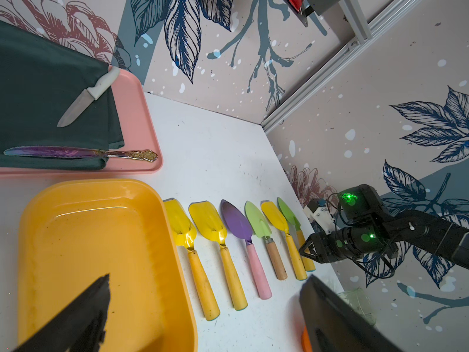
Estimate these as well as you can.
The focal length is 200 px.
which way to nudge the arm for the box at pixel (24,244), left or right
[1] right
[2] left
[2] left
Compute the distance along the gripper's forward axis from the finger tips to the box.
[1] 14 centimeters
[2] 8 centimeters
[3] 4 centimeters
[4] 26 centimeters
[2] 8 centimeters
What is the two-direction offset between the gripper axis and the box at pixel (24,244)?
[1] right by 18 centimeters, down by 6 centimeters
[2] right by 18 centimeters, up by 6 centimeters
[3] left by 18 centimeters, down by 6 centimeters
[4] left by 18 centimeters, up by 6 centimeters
[3] left by 18 centimeters, down by 6 centimeters
